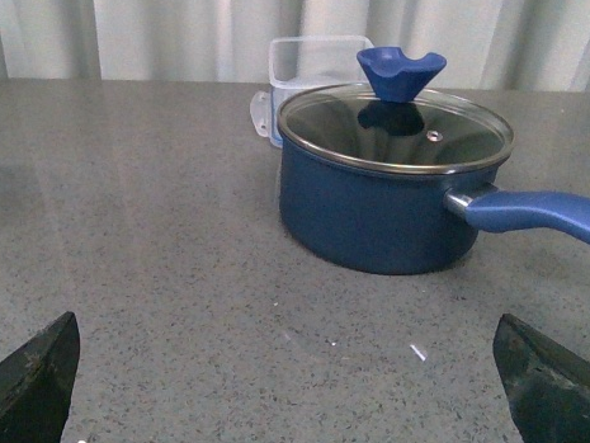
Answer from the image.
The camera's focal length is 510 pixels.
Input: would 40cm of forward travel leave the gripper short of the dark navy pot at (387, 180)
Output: No
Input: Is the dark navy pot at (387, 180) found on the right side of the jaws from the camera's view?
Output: Yes
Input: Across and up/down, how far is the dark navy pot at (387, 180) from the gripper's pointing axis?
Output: Right: 8.8cm / down: 7.4cm
